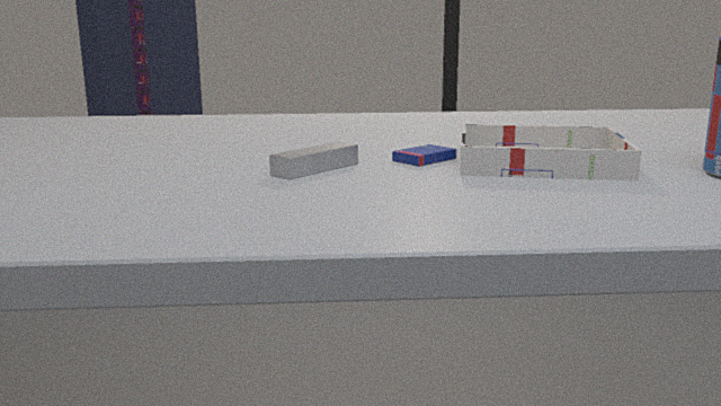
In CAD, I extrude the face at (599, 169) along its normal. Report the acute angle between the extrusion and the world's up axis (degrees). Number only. 90
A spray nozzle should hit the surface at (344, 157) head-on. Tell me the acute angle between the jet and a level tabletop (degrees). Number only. 0
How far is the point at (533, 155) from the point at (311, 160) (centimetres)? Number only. 19.1
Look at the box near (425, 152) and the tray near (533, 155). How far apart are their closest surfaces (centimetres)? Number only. 0.4
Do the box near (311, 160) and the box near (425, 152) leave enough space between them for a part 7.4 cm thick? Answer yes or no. no
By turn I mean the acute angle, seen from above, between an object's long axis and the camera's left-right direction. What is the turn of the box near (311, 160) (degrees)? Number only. 48
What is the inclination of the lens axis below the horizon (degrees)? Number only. 15
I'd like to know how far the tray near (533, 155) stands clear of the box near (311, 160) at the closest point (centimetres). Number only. 9.6
